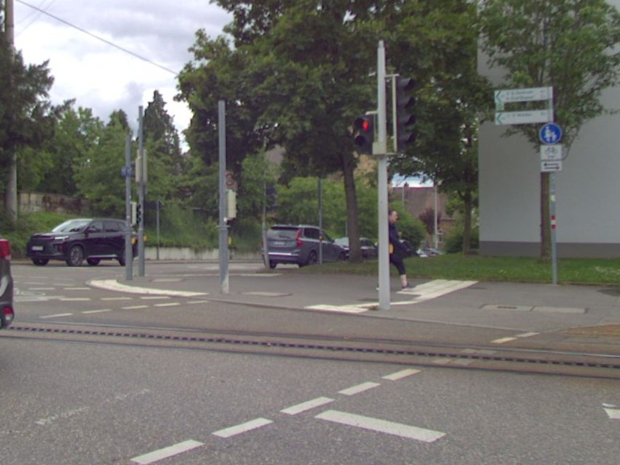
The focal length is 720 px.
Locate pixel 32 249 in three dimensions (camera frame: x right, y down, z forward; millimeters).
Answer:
(-2190, 142, 5468)

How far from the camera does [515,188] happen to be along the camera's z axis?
20.8 m

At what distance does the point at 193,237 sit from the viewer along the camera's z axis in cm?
3810

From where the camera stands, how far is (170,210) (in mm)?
36391

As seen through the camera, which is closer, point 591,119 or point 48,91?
point 591,119

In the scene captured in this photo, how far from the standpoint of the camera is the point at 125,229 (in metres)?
16.3

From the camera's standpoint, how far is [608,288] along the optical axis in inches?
612

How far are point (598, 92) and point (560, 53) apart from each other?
8.47 ft

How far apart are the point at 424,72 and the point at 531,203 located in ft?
20.3

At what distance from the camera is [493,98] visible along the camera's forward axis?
1550 centimetres

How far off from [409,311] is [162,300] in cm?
406

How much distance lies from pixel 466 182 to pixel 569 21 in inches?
556

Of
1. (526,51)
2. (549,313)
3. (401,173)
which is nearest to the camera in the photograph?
(549,313)

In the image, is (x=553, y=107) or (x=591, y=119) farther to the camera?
(x=591, y=119)

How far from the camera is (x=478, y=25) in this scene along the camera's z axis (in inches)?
674

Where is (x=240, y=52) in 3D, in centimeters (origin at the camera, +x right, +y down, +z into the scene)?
(-178, -442, 1805)

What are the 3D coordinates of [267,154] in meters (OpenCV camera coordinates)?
(-1.30, -2.29, 21.80)

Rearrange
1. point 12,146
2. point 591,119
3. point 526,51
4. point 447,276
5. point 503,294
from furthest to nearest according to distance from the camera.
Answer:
point 12,146 > point 591,119 > point 526,51 > point 447,276 > point 503,294

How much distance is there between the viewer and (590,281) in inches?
623

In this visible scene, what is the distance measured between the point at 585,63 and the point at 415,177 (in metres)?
13.0

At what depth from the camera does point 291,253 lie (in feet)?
89.6

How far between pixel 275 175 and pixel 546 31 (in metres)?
26.3
